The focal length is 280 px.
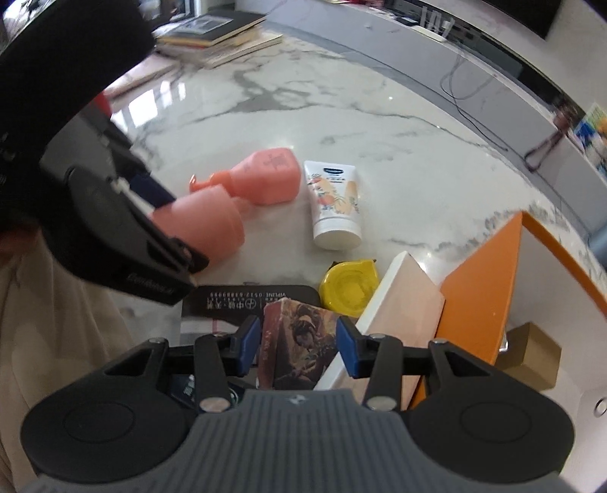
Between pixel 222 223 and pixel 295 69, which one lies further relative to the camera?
pixel 295 69

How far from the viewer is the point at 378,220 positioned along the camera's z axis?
0.288 meters

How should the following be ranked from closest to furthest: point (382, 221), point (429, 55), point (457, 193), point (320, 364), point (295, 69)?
point (320, 364)
point (382, 221)
point (457, 193)
point (295, 69)
point (429, 55)

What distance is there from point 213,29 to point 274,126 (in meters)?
0.330

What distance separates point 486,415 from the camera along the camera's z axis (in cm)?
4.6

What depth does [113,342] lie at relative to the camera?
0.576 ft

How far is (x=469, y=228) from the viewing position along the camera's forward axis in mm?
302

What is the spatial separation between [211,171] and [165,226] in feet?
0.408

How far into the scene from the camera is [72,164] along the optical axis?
0.082 m

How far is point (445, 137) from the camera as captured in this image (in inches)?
15.42

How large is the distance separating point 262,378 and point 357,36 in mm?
1997

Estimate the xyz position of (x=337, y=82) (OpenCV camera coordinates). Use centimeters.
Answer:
(6.5, -30.3, 43.0)

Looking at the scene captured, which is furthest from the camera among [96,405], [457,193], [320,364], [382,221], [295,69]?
[295,69]

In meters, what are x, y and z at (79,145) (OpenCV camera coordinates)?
(-0.103, -0.052, 0.096)

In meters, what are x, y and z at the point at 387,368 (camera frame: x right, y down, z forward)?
(0.024, 0.032, 0.073)

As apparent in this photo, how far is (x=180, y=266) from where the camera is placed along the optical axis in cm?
13.5

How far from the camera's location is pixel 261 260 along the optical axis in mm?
251

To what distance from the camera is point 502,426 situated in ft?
0.135

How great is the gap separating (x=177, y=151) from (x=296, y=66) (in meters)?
0.302

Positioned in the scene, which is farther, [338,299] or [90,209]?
[338,299]

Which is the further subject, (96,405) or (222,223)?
(222,223)

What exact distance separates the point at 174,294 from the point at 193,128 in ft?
0.927

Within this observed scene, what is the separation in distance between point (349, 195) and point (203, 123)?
0.225m
